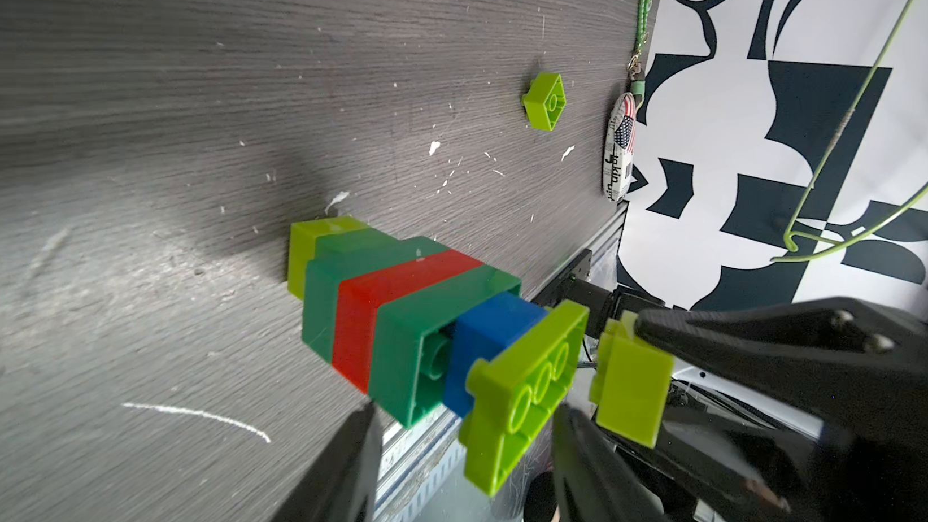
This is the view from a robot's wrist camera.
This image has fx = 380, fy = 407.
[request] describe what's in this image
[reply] A row of toy building bricks joined together on a scuffed surface, with black gripper parts in view and a few loose-looking items nearby.
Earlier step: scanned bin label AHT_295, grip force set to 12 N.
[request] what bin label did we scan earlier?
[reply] AHT_295
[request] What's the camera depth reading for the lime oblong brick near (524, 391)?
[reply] 10cm.
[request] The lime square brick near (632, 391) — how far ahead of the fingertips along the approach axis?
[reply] 3cm.
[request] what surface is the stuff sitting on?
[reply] A grey wood-grain tabletop with scratches and white scuff marks.
